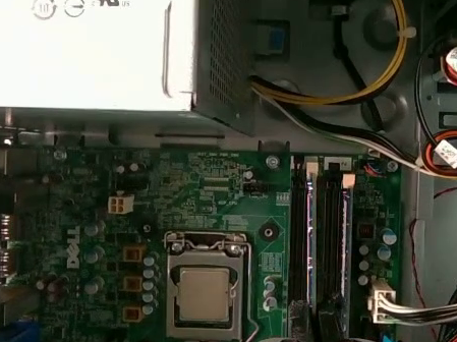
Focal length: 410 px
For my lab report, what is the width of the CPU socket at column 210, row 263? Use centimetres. 4.9 centimetres
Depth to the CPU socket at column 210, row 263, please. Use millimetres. 242 millimetres
